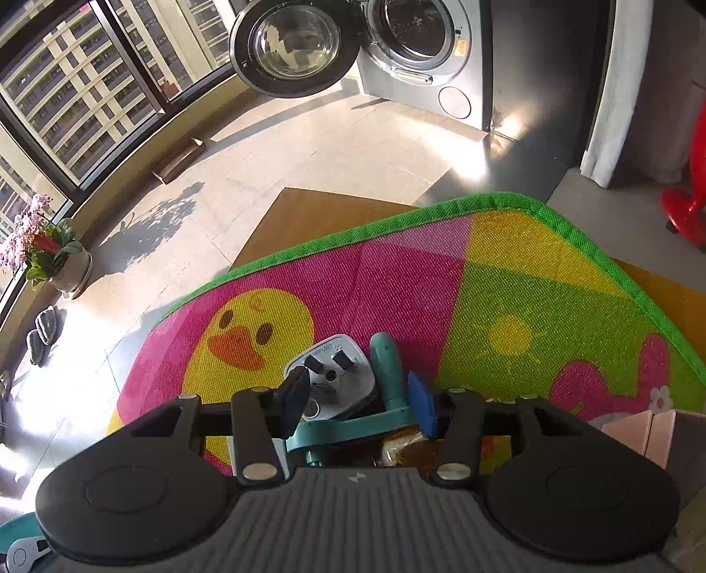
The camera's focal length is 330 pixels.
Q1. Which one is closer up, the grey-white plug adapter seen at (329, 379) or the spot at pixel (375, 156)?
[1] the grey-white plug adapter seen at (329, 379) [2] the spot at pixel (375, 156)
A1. [1] the grey-white plug adapter seen at (329, 379)

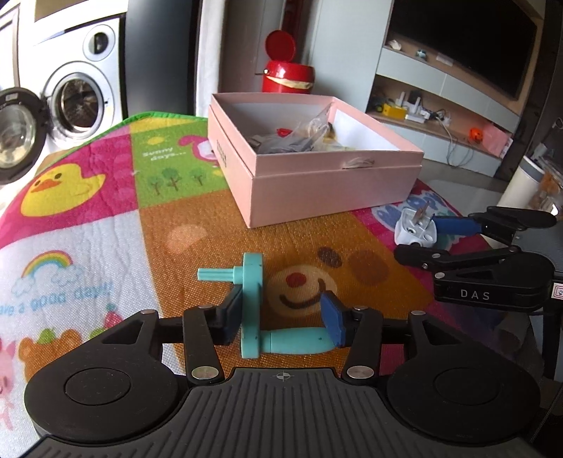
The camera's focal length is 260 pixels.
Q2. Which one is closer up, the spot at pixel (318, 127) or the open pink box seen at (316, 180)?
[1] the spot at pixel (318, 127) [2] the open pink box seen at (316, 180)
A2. [2] the open pink box seen at (316, 180)

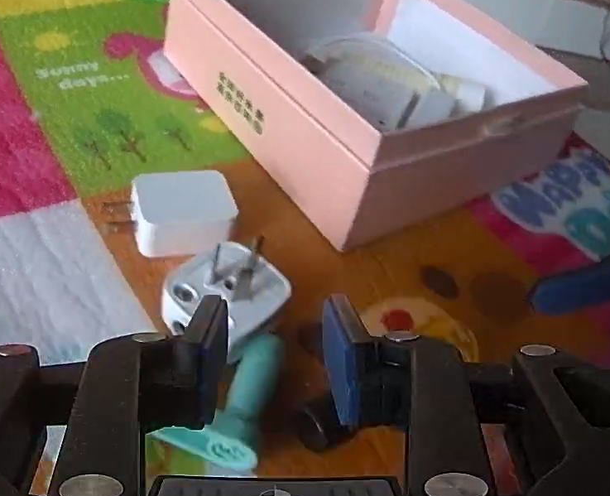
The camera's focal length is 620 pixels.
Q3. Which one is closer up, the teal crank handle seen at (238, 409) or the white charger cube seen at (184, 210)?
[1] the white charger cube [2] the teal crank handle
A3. [2] the teal crank handle

